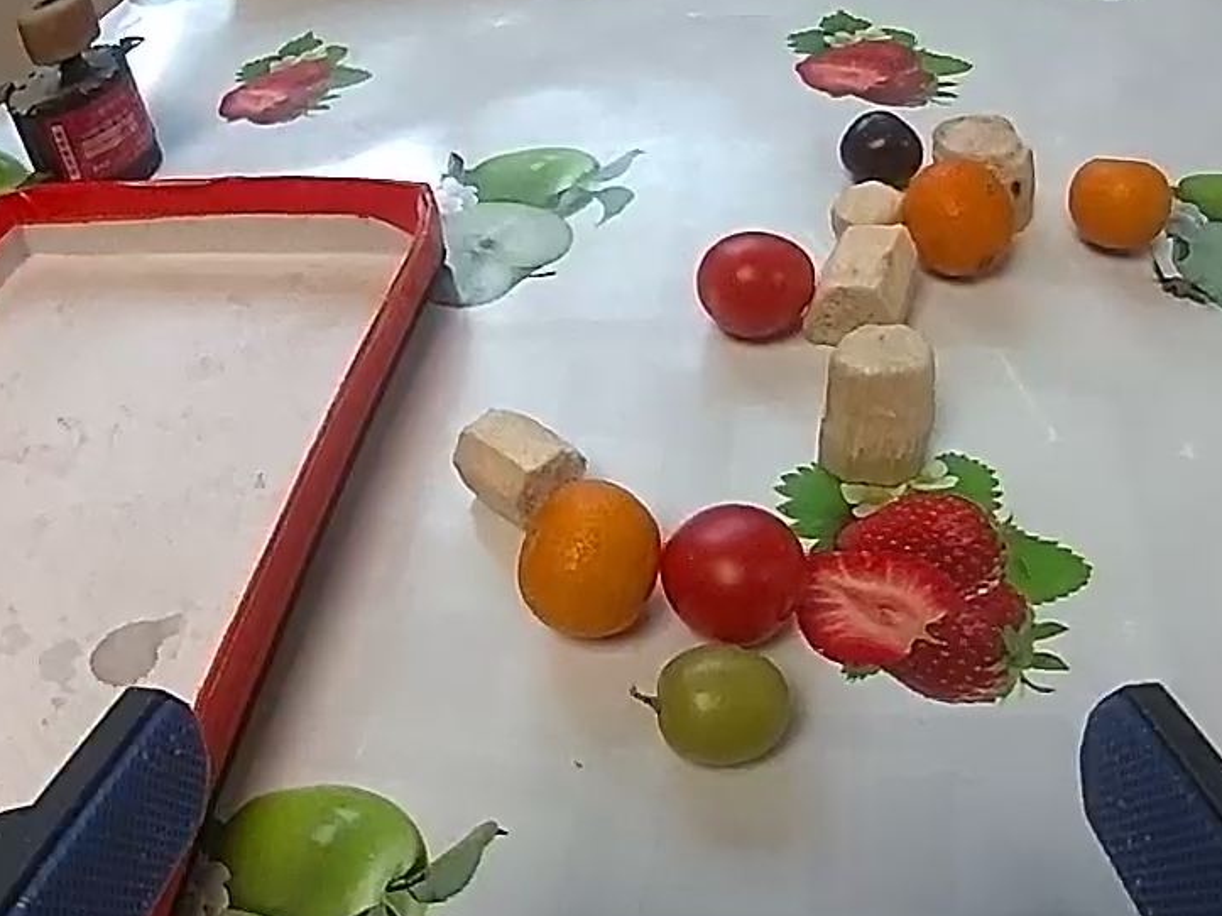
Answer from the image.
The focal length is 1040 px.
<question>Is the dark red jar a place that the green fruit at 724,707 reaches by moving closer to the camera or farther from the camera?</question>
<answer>farther</answer>
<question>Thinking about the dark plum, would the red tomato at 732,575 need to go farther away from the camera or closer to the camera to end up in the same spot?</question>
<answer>farther</answer>
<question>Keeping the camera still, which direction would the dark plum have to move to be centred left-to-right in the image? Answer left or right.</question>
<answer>left</answer>
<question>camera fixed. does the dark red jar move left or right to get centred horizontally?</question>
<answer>right</answer>
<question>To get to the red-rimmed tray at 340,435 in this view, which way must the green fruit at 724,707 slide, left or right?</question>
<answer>left</answer>
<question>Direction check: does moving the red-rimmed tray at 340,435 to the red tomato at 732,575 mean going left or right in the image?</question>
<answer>right</answer>
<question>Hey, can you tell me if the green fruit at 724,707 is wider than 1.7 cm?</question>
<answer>Yes.</answer>
